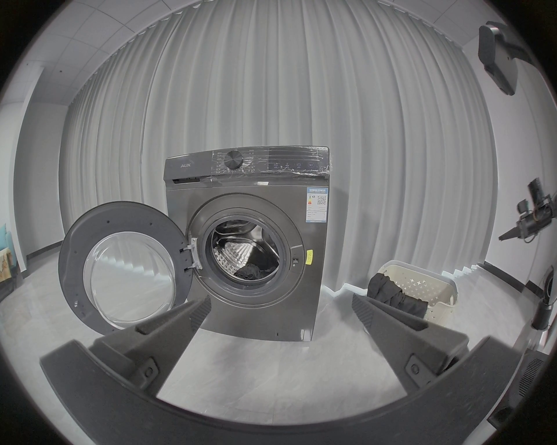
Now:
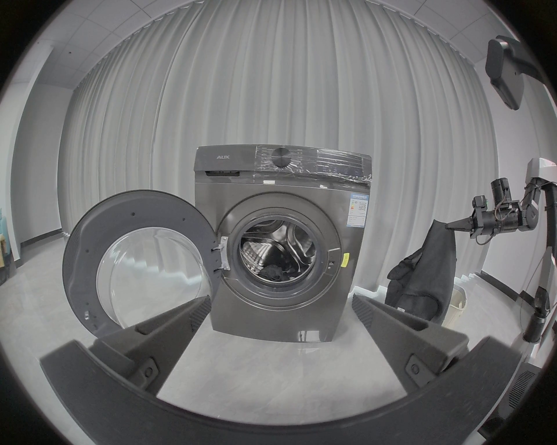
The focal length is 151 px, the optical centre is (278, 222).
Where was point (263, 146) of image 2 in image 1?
[219, 151]
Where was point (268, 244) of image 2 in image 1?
[247, 244]
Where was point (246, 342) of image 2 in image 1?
[227, 338]
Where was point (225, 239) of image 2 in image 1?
[195, 240]
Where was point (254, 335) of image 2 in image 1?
[233, 332]
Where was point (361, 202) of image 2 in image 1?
[320, 196]
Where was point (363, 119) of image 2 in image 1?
[338, 111]
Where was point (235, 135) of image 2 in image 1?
[213, 140]
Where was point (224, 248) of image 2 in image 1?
[195, 249]
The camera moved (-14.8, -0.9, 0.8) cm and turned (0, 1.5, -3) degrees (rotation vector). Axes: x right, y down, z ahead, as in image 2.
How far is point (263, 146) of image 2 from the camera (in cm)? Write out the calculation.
Same point in image 1: (219, 151)
Lens distortion: too large to triangulate
Depth ≈ 43.5 cm
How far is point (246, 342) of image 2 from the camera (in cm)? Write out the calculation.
Same point in image 1: (227, 338)
Lens distortion: too large to triangulate
Depth ≈ 60.2 cm
